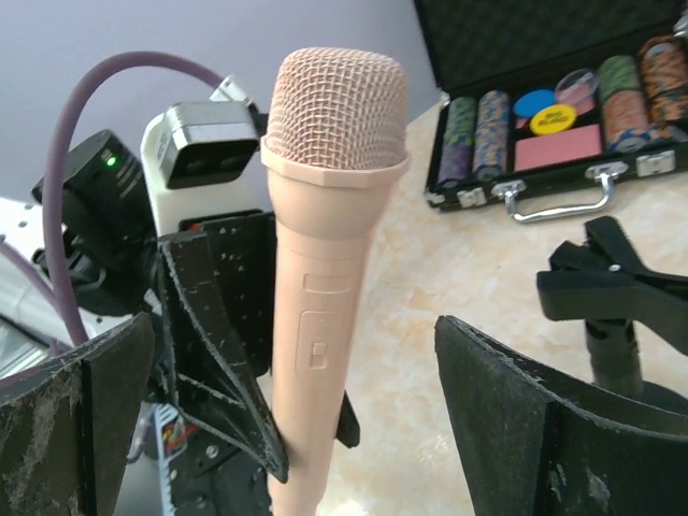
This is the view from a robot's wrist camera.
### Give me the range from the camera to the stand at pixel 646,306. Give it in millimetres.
Around 204 millimetres.

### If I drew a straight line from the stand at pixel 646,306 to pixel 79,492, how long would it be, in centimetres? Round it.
My estimate is 22 centimetres.

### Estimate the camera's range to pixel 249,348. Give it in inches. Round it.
Roughly 11 inches.

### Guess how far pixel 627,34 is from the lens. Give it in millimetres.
Its depth is about 611 millimetres.

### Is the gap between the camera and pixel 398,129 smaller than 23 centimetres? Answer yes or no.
yes

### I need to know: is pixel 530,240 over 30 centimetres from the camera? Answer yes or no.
yes

